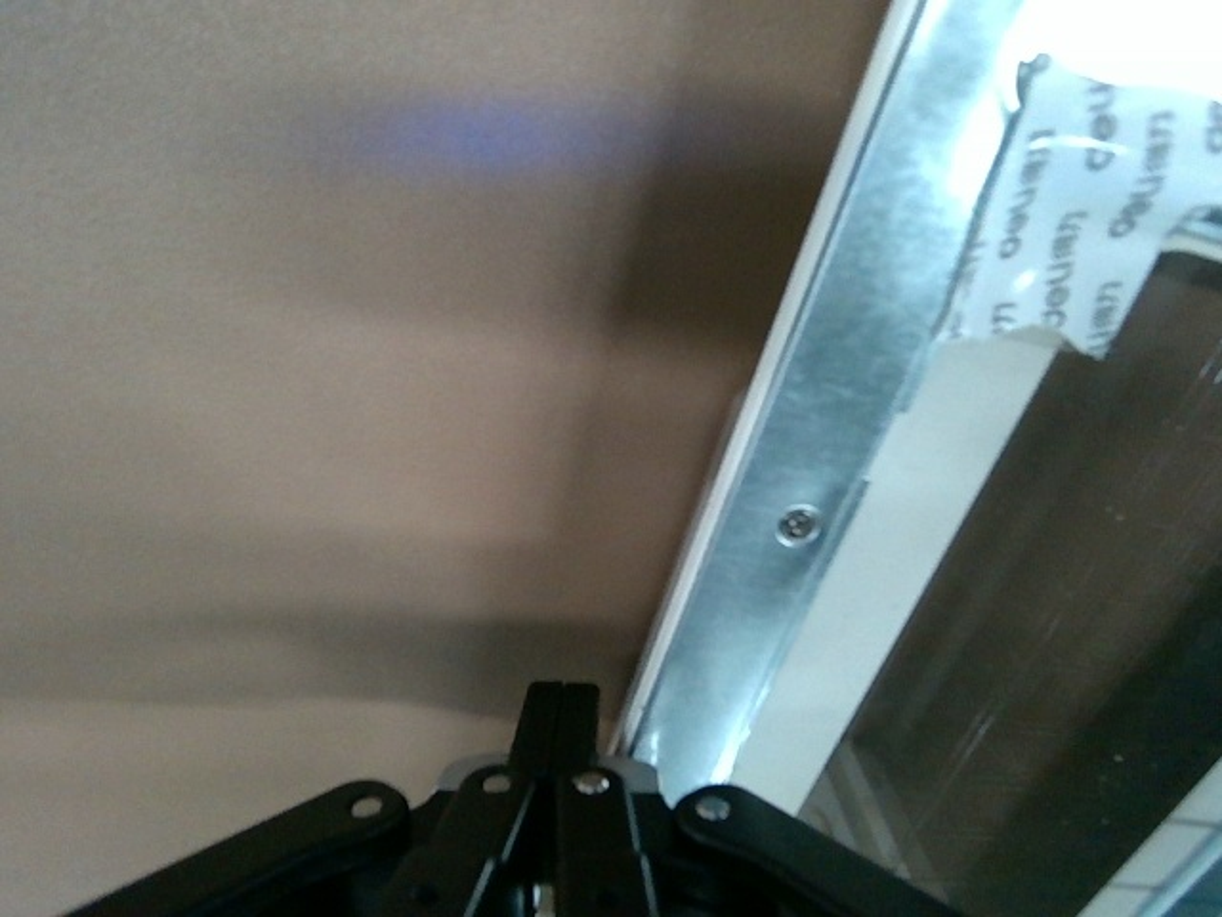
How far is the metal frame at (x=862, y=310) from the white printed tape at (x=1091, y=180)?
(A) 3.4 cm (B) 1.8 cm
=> (A) 3.4 cm
